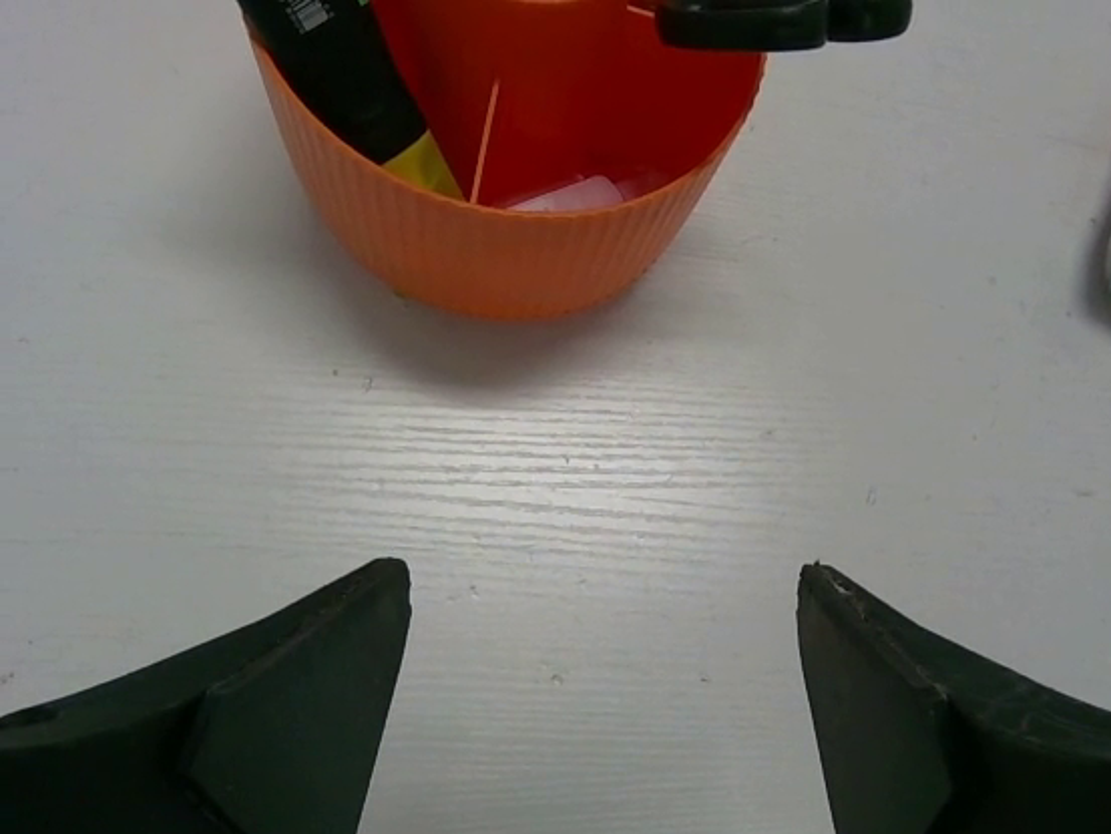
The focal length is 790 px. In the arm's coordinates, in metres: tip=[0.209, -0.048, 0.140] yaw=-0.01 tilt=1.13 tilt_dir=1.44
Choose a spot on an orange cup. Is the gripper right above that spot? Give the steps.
Orange cup: at (543, 95)
Going straight down, the gripper lands at: (519, 623)
Offset right in the image ≈ -0.007 m (measured parallel to the ground, though from here the point appears right of the landing spot)
Offset up in the image ≈ 0.145 m
Image right, in the arm's axes = (cos(yaw), sin(yaw)) = (cos(-0.01), sin(-0.01)) = (1.000, -0.010)
Image up, in the arm's axes = (-sin(yaw), cos(yaw)) = (0.010, 1.000)
Move = offset right × image right + offset up × image up = -0.007 × (1.000, -0.010) + 0.145 × (0.010, 1.000) = (-0.006, 0.145) m
Target = tip + move = (0.209, -0.048) + (-0.006, 0.145) = (0.203, 0.097) m
Distance to move = √((-0.006)² + 0.145²) = 0.145 m
Lined up (within 0.02 m)? 0.145 ≥ 0.02, so no
